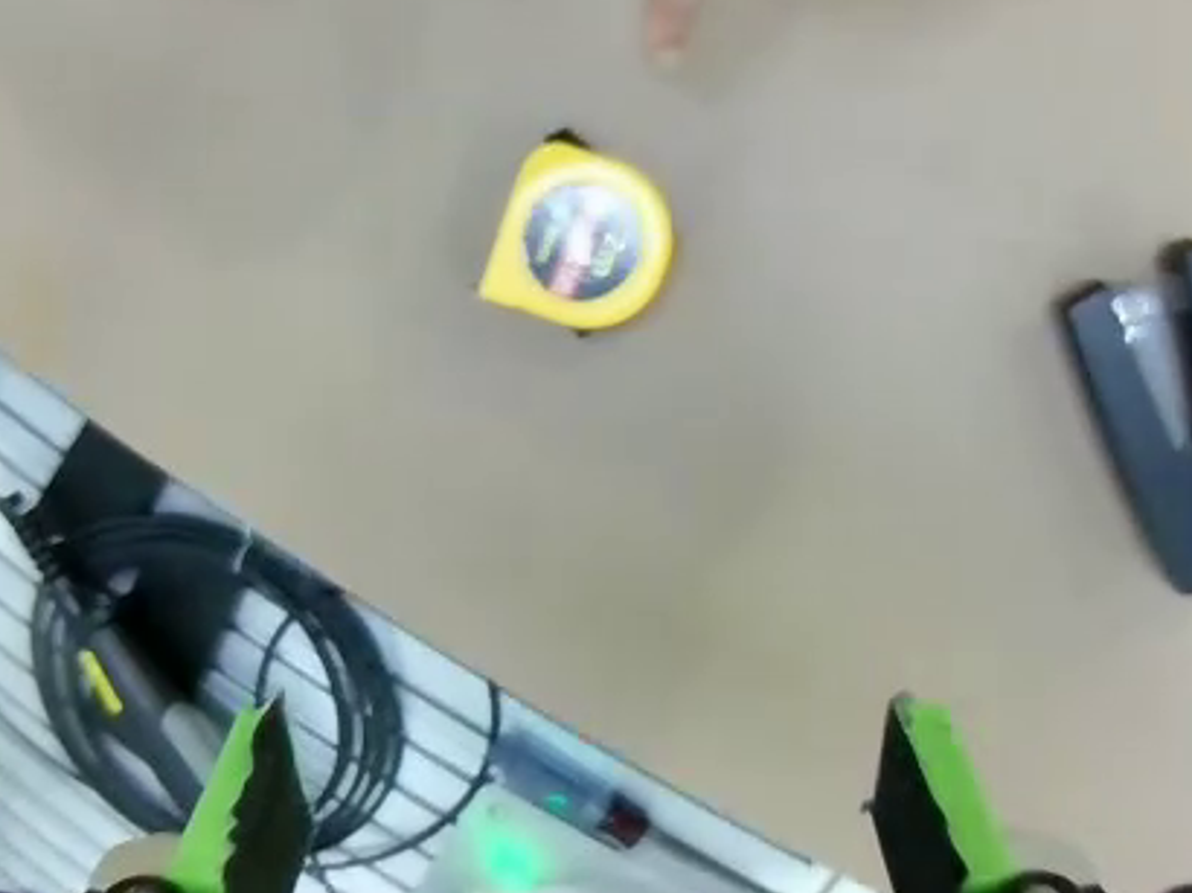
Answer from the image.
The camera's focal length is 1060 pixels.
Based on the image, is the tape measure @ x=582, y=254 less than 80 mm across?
yep
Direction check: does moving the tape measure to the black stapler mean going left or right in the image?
right
